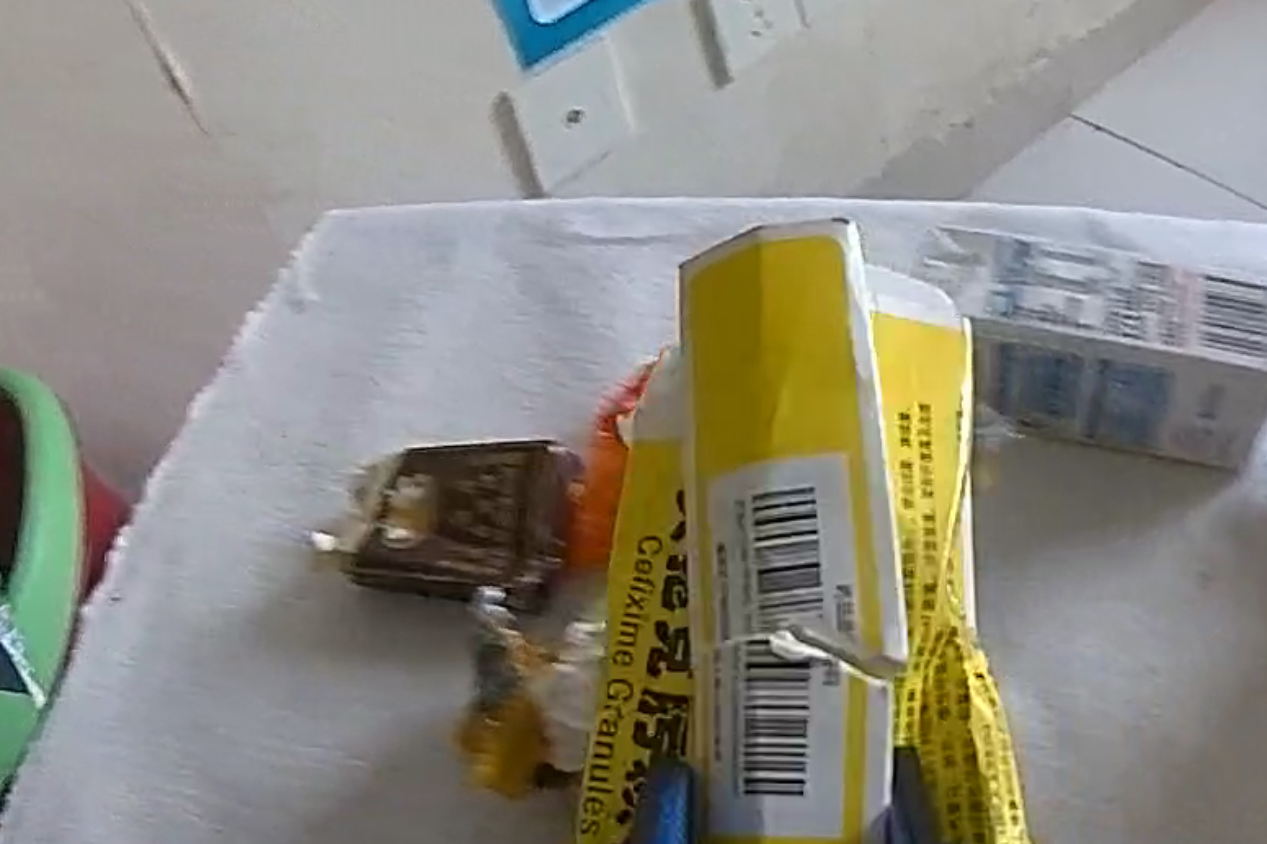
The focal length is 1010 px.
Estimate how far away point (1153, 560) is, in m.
0.286
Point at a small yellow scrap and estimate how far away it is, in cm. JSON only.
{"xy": [515, 715], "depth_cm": 23.6}
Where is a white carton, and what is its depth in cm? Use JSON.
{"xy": [1119, 363], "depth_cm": 27.2}
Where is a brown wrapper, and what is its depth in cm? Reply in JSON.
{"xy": [467, 518], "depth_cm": 30.4}
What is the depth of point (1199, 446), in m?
0.291
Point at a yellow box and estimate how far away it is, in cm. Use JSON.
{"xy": [784, 518], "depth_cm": 11.7}
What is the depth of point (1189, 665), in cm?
26.6
